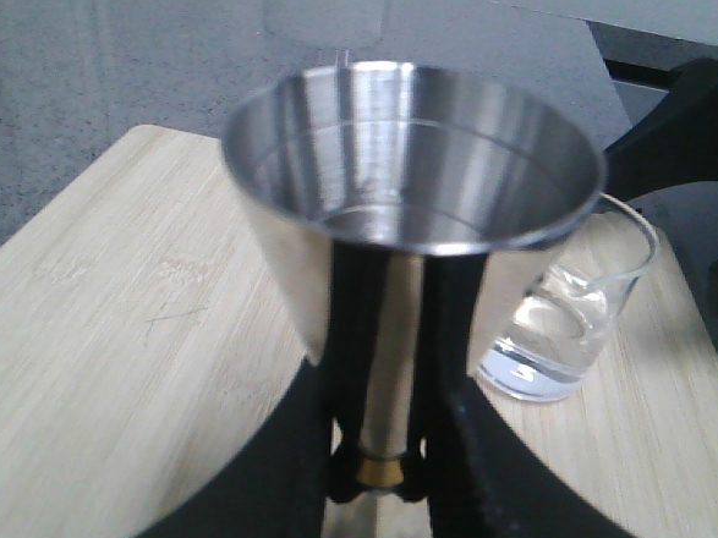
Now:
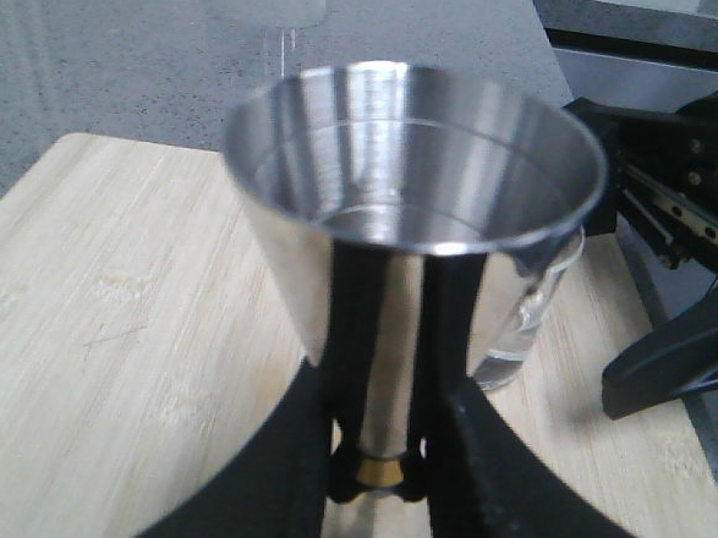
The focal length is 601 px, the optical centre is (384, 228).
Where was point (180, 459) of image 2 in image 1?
[236, 438]
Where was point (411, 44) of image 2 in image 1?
[468, 64]
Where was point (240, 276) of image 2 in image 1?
hidden
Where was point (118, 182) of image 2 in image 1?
[184, 172]
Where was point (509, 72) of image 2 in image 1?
[566, 97]
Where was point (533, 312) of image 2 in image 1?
[597, 323]
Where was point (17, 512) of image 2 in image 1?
[75, 476]
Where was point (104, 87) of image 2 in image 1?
[172, 86]
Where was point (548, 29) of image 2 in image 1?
[607, 60]
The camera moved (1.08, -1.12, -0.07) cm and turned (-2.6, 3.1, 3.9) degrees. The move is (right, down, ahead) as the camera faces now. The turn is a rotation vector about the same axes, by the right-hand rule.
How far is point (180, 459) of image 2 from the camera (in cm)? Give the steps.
Match in image 1: (236, 438)
Lens distortion: small
Without the rotation = (236, 438) rotated by (2.6, -3.1, -3.9) degrees = (217, 421)
Disparity in y = 421 − 459 = -38 px
Pixels from centre = 421 − 228 = 193 px
Depth = (focal length × move down − pixels from centre × move ahead) / disparity = (601 × (-1.12) − 193 × (-0.07)) / (-38) = (-673.12 − (-13.51)) / (-38) = -659.61 / (-38) = 17.4 cm
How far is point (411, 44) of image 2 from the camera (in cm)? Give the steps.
Match in image 1: (468, 64)
Lens distortion: small
Without the rotation = (468, 64) rotated by (2.6, -3.1, -3.9) degrees = (424, 31)
Disparity in x = 424 − 411 = 13 px
Pixels from centre = 424 − 384 = 40 px
Depth = (focal length × move right − pixels from centre × move ahead) / disparity = (601 × 1.08 − 40 × (-0.07)) / 13 = (649.08 − (-2.8)) / 13 = 651.88 / 13 = 50.1 cm
